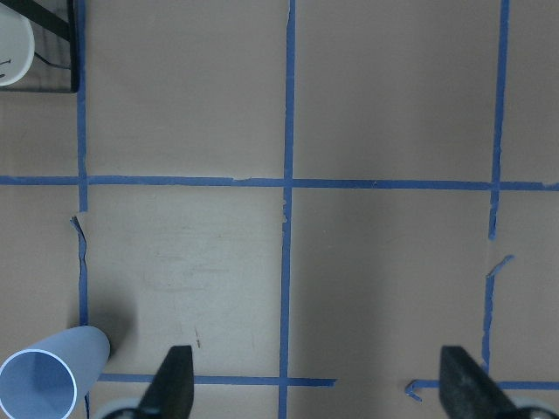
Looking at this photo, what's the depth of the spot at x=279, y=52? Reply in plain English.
I'd say 0.460 m.
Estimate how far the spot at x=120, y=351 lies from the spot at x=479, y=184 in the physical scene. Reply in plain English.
approx 0.470 m
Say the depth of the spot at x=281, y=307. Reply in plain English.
About 0.481 m from the camera.
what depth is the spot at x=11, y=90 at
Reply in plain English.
Looks like 0.464 m.
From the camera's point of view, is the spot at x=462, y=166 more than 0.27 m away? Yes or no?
Yes.
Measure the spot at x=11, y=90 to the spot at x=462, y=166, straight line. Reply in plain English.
roughly 0.528 m
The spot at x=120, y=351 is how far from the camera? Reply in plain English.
The depth is 0.488 m.
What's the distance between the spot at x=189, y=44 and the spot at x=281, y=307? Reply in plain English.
I get 0.324 m.
